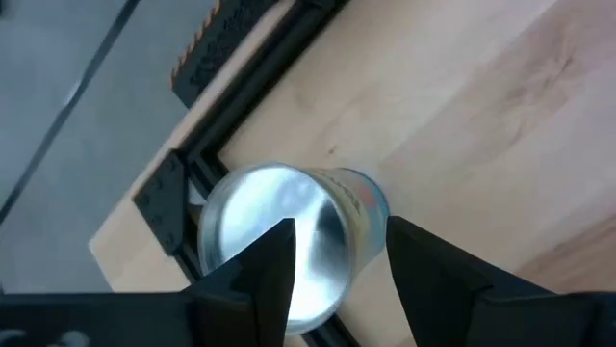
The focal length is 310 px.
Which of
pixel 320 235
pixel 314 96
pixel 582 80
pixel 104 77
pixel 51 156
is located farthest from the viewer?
pixel 51 156

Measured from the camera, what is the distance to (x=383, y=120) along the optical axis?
207mm

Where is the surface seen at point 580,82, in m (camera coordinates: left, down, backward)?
(-0.145, -0.051, -0.167)

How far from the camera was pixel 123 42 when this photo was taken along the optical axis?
1.51m

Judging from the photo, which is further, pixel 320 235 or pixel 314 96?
pixel 314 96

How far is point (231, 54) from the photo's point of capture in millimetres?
244

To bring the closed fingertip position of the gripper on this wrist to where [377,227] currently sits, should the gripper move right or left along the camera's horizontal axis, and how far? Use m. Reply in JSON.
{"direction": "right", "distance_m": 0.028}

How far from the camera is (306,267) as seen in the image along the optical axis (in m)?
0.12

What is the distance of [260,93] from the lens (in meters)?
0.24

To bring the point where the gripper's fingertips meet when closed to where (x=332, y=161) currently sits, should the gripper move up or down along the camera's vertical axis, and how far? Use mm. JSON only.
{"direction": "up", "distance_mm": 30}

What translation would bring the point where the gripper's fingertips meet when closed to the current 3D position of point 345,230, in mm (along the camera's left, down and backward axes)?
(-3, 1, -7)

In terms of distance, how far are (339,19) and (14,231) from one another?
8.294 feet

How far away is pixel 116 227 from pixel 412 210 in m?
0.26

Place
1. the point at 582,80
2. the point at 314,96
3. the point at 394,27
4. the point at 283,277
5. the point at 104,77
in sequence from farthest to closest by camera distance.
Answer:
the point at 104,77
the point at 314,96
the point at 394,27
the point at 582,80
the point at 283,277

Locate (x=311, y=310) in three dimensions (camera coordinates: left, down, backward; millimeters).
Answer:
(0, 52, -122)

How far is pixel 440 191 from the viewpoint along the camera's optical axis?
0.19 meters

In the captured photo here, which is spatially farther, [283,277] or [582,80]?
[582,80]

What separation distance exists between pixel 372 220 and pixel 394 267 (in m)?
0.07

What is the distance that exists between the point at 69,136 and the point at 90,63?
41.1 cm

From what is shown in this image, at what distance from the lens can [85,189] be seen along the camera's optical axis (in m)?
1.62

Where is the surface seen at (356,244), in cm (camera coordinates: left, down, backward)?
(-1.8, 2.6, -12.1)

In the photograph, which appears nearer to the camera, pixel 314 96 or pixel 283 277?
pixel 283 277

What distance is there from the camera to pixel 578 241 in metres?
0.17

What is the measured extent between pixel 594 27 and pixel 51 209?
7.462ft

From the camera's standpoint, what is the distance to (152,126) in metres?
1.44

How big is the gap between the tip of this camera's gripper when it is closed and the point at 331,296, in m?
0.03

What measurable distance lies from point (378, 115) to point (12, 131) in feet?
8.24
